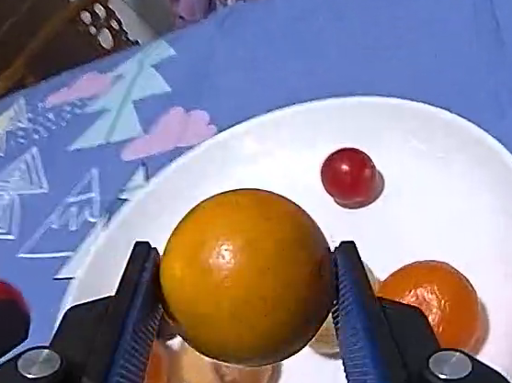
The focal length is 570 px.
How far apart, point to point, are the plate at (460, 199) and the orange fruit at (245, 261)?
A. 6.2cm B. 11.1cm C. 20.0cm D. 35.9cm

C

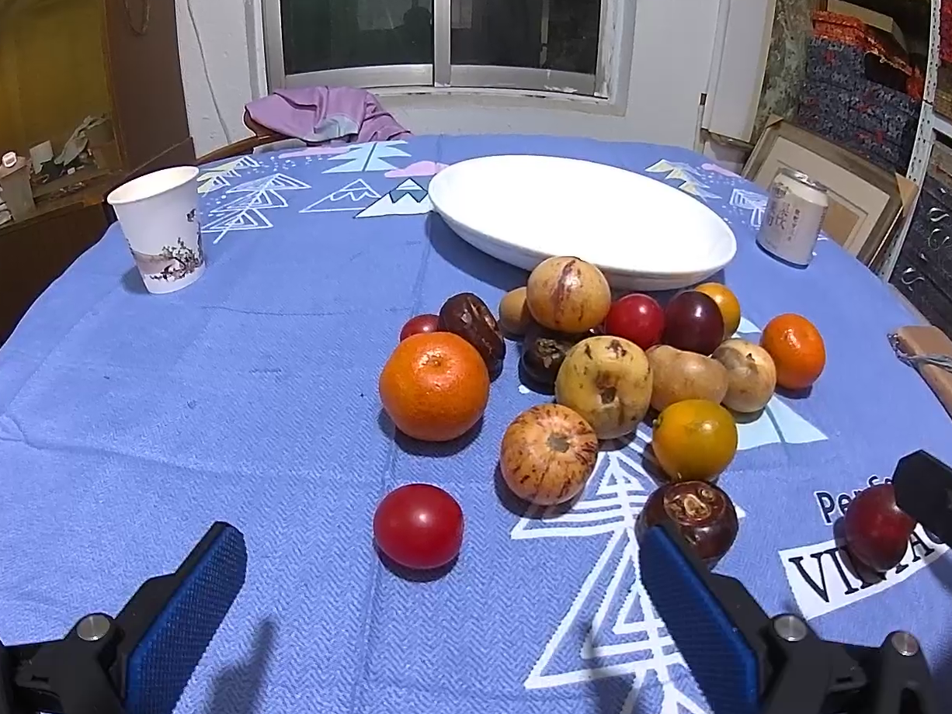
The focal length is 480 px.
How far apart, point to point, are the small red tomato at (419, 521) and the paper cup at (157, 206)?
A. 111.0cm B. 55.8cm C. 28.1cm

C

